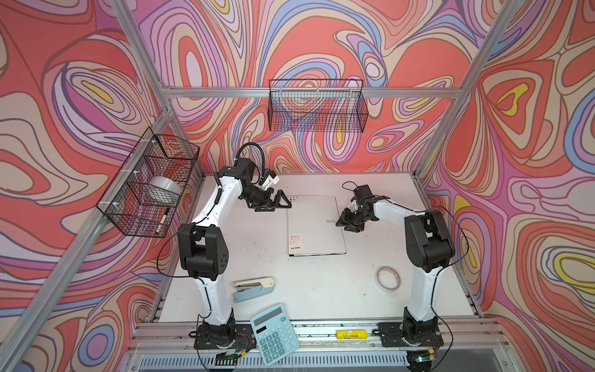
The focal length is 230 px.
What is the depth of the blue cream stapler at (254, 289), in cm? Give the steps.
Physical size ≈ 14.6 cm
Edge pixels: (234, 292), (273, 286)
Size in the image = √((273 - 234)² + (292 - 286)²) = 39 px
Distance = focal length · physical size / size in the image = 230 · 14.6 / 39 = 86.1 cm
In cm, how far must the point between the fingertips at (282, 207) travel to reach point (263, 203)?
10.5
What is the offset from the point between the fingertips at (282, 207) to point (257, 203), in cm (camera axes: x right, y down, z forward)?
-7.7, -2.0, -8.2
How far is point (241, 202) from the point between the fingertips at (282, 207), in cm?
18.5
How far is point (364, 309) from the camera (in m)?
0.824
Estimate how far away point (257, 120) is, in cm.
104.1
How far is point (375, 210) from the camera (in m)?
0.750
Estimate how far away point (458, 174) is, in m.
0.961
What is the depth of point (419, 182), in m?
1.274
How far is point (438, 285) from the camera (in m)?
0.599
